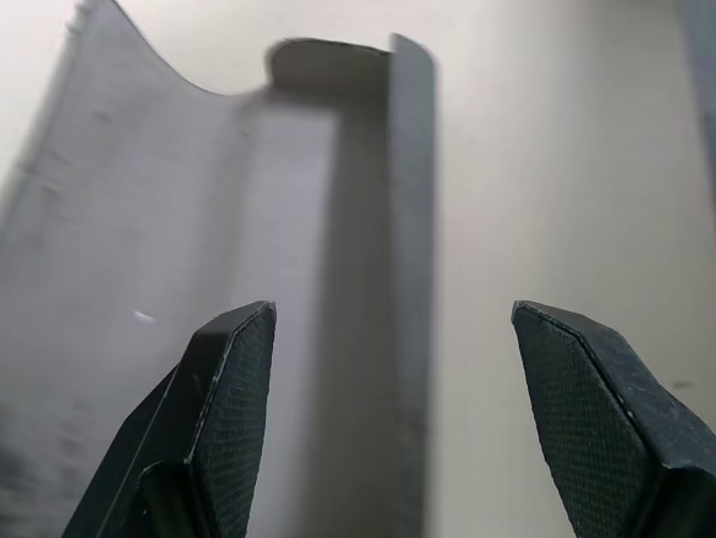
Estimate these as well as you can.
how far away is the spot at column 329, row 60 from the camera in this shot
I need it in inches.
Its depth is about 6.7 inches.
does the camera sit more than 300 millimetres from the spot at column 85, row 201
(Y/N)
N
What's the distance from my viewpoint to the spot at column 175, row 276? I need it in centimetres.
I'd estimate 15.5 centimetres.
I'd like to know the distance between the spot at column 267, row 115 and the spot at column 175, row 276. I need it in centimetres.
They're about 7.0 centimetres apart.
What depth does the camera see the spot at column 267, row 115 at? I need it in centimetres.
18.2 centimetres from the camera.
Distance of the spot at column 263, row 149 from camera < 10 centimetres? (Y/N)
N
